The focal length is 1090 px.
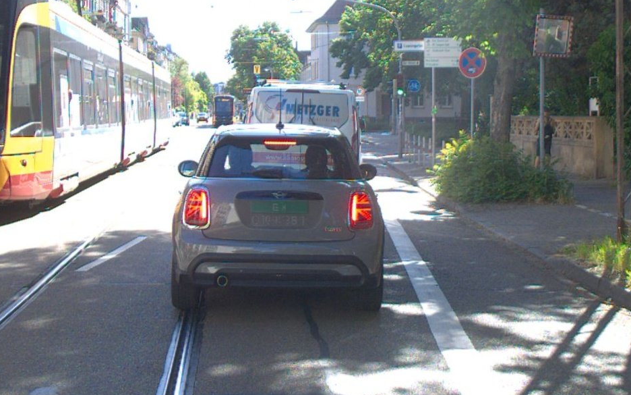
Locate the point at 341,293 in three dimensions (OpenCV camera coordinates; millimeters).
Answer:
(221, 772, 9309)

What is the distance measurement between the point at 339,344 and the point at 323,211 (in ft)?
3.80

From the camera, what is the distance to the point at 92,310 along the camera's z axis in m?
8.64

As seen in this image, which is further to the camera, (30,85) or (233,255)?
(30,85)

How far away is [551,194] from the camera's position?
19720mm

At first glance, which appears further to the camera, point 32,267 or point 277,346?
point 32,267

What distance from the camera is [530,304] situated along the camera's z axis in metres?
9.56

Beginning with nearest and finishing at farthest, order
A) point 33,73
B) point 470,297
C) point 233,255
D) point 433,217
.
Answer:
point 233,255
point 470,297
point 33,73
point 433,217

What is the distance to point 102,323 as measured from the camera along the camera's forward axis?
812 cm

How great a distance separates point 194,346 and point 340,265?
4.05 ft

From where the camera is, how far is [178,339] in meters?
7.68

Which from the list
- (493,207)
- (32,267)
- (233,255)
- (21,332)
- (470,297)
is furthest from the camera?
(493,207)

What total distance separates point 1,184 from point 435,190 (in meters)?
11.5

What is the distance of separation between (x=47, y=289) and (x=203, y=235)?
6.77ft

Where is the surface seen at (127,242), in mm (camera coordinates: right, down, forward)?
(-2267, 512, 13182)

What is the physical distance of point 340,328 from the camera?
8.08 meters

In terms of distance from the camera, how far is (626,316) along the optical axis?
30.3 feet

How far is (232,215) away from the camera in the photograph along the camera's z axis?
833cm

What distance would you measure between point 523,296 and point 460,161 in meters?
11.3

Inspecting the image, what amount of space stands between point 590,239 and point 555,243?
0.60 m

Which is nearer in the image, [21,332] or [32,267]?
[21,332]

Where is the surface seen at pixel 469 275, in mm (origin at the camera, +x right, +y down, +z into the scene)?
(1573, 750, 11252)

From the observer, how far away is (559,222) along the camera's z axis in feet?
53.9
